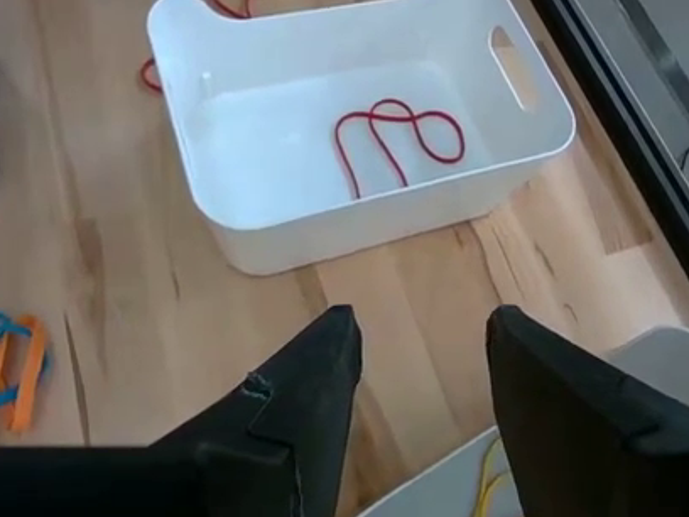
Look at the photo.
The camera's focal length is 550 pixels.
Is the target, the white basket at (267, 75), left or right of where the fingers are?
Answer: left
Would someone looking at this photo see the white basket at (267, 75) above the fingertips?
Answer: yes
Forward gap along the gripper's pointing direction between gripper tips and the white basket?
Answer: approximately 26.2 cm
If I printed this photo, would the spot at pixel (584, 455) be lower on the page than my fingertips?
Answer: yes
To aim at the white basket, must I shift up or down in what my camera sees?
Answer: up
